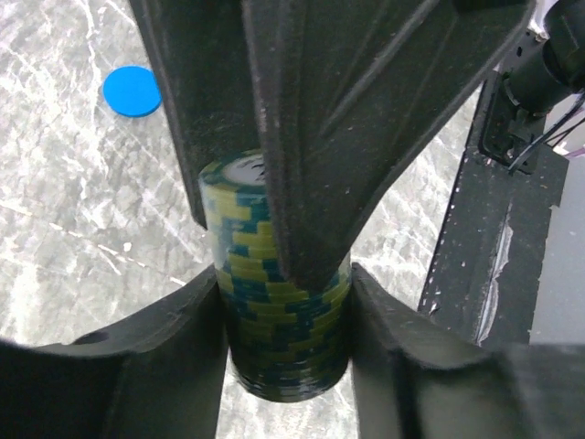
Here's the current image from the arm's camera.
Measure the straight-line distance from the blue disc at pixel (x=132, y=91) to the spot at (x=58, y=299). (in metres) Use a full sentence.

The direct distance between the blue disc at pixel (x=132, y=91) and the spot at (x=58, y=299) works out to 0.188 metres.

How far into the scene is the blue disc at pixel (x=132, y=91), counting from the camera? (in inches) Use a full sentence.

In camera coordinates, the blue disc at pixel (x=132, y=91) has a depth of 14.2 inches.

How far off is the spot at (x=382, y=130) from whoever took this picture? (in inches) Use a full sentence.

In this image, the depth of the spot at (x=382, y=130) is roughly 3.4 inches.

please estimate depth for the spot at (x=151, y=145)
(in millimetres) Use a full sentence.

The distance from the camera to the spot at (x=151, y=145) is 353 millimetres.

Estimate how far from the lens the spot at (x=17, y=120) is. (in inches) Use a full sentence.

From the viewpoint of this photo, the spot at (x=17, y=120) is 13.2 inches away.

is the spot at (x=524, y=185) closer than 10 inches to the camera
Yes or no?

no

